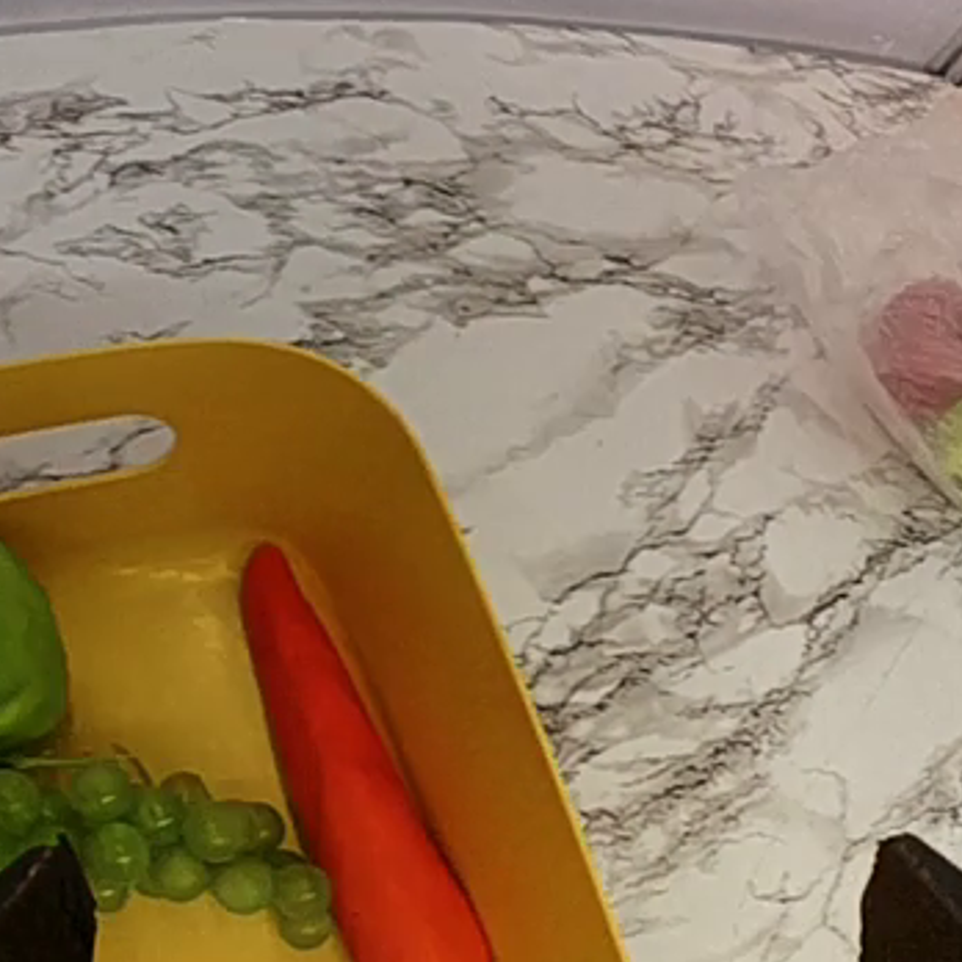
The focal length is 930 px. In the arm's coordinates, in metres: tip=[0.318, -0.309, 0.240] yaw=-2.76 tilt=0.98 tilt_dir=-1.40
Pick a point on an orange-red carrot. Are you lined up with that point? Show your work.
Orange-red carrot: at (407, 921)
Going straight down, the gripper lands at: (292, 905)
Error right in the image ≈ 0.035 m
Error up in the image ≈ -0.004 m
Image right, in the arm's axes = (cos(yaw), sin(yaw)) = (cos(-2.76), sin(-2.76)) = (-0.928, -0.372)
Image up, in the arm's axes = (-sin(yaw), cos(yaw)) = (0.372, -0.928)
Move = error right × image right + error up × image up = 0.035 × (-0.928, -0.372) + (-0.004) × (0.372, -0.928) = (-0.034, -0.009) m
New position = tip + move = (0.318, -0.309) + (-0.034, -0.009) = (0.284, -0.318) m
Distance to move = √((-0.034)² + (-0.009)²) = 0.035 m
Lined up (within 0.02 m)? 0.035 ≥ 0.02, so no
